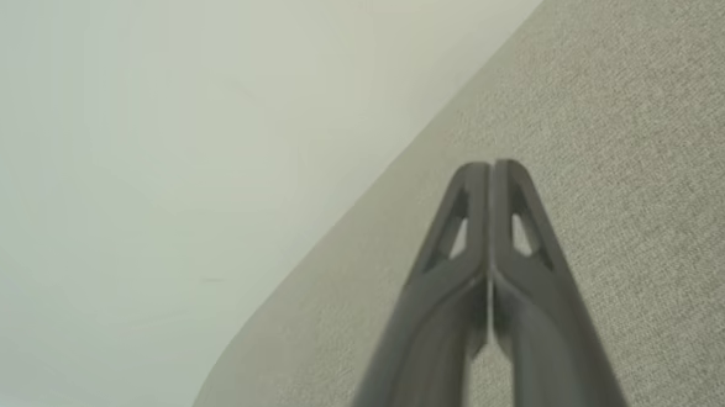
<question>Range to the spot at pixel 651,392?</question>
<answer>roughly 7.0 in</answer>
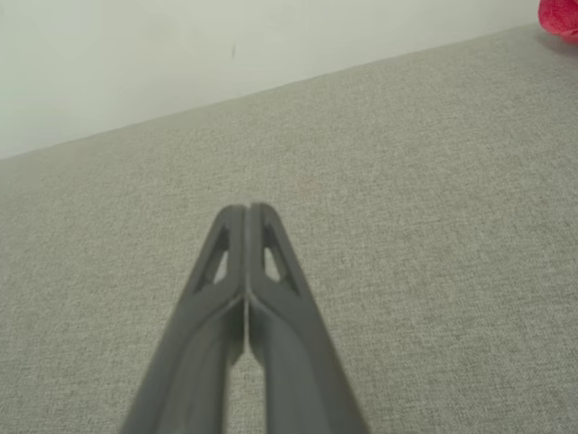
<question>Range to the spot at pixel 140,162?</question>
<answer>roughly 15.1 in</answer>
